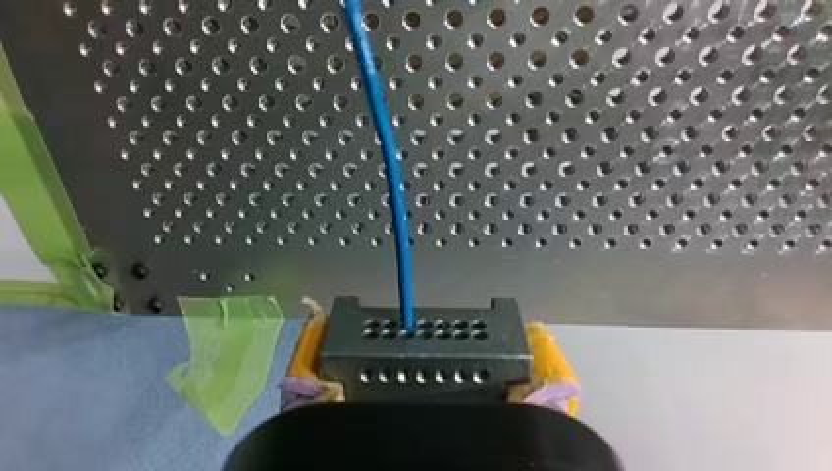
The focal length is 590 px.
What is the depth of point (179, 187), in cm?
35.4
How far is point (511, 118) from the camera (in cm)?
31.2
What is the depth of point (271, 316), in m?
0.413
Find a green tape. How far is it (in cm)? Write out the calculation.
Position in the image: (234, 324)
Endpoints: (215, 427), (233, 299)
Size in the image = sqrt((233 - 215)**2 + (427 - 299)**2) = 129 px
Real size ~ 8.8 cm
Distance from the camera = focal length * real size / size in the image = 590 * 8.8 / 129 = 40.2 cm
